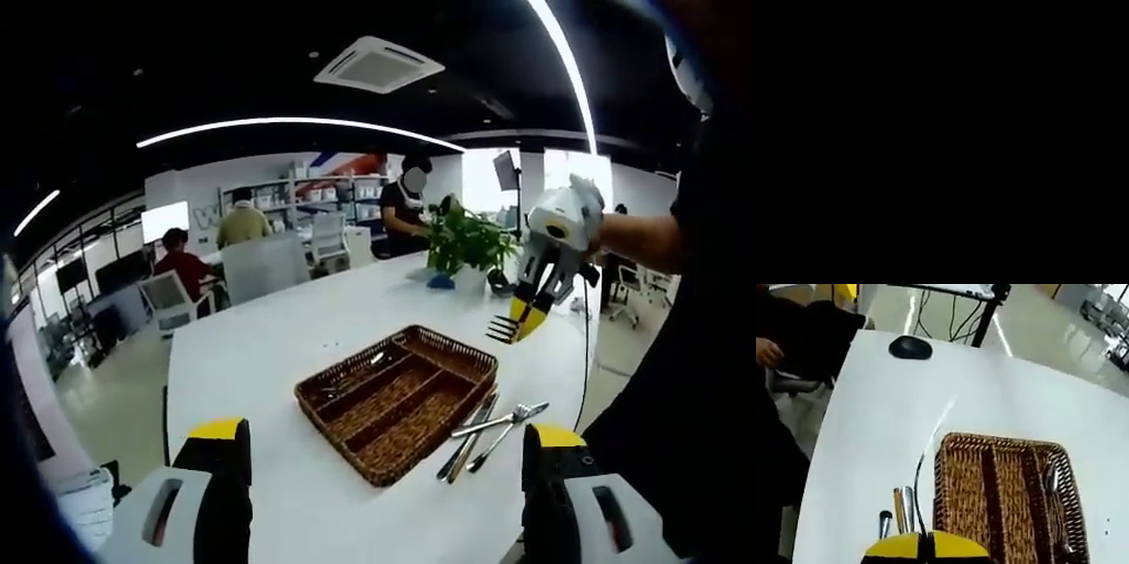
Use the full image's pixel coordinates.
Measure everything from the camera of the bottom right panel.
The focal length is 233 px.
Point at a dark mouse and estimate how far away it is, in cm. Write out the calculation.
Position in the image: (910, 347)
Edges: (888, 347), (931, 347)
Apparent size = 931 − 888 = 43 px
Real size ≈ 10.3 cm
Distance = focal length × real size ÷ apparent size = 233 × 10.3 ÷ 43 = 55.8 cm
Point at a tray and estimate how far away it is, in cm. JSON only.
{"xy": [1011, 515], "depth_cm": 35.0}
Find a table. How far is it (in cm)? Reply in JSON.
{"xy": [998, 403], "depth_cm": 50.3}
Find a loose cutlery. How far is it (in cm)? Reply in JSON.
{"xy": [901, 513], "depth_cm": 32.9}
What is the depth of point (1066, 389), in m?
0.612
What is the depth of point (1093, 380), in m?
2.456
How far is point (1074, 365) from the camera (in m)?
2.531
